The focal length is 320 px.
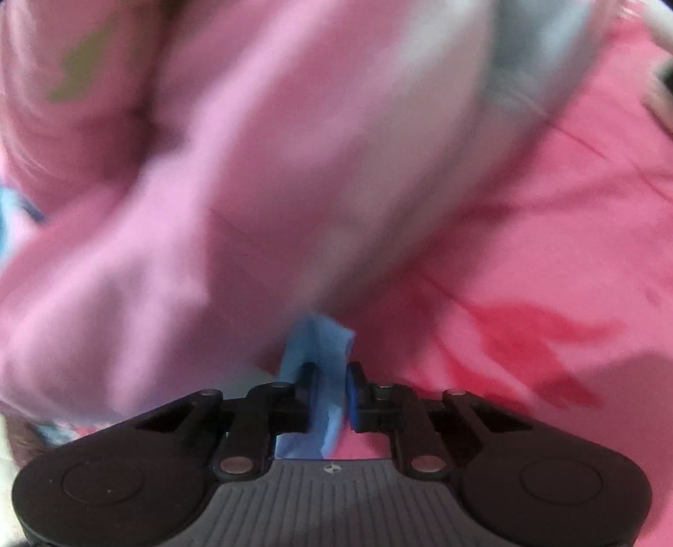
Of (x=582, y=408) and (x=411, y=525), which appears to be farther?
(x=582, y=408)

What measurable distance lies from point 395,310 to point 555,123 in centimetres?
12.7

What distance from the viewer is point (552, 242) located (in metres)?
0.119

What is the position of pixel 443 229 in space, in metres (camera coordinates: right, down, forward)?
(0.051, -0.022, 0.152)

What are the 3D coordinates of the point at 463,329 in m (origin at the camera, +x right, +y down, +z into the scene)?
(0.057, 0.024, 0.137)

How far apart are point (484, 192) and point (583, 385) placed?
9.7 cm

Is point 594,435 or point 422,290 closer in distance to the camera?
point 594,435

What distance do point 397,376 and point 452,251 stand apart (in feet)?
0.215

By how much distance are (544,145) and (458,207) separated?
2.17 inches

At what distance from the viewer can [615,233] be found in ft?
0.325

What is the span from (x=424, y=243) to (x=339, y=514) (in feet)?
0.431

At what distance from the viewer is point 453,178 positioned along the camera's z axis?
0.139 meters

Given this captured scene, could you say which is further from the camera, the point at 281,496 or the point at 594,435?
the point at 594,435

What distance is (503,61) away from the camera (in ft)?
0.402

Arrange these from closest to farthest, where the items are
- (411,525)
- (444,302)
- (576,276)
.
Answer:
(411,525)
(576,276)
(444,302)

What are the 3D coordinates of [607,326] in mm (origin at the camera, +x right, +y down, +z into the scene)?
(104, 19, 93)

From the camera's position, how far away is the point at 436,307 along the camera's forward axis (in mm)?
149

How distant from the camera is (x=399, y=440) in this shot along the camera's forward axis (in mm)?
62

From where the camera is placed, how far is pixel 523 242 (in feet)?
0.418

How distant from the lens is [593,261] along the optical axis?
4.09 inches

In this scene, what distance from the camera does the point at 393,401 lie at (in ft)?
0.283

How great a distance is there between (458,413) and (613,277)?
89mm

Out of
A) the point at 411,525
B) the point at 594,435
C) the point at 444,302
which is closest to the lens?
the point at 411,525
